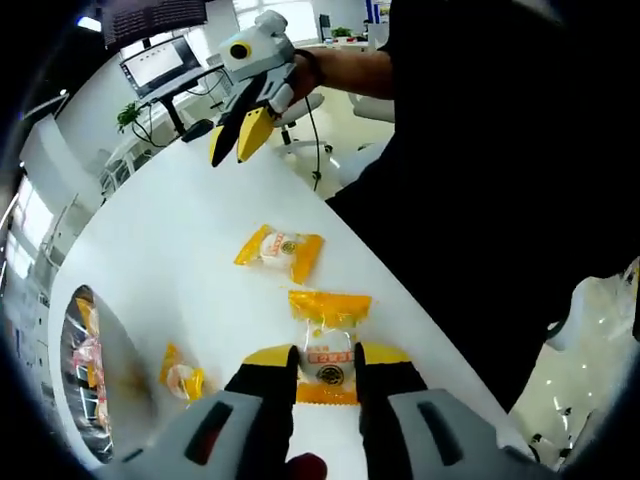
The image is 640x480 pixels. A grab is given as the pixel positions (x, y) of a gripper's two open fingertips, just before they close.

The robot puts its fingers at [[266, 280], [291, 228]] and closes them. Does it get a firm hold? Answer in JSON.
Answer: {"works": true}

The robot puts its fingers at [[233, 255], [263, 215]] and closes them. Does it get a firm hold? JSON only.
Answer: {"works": false, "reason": "misses"}

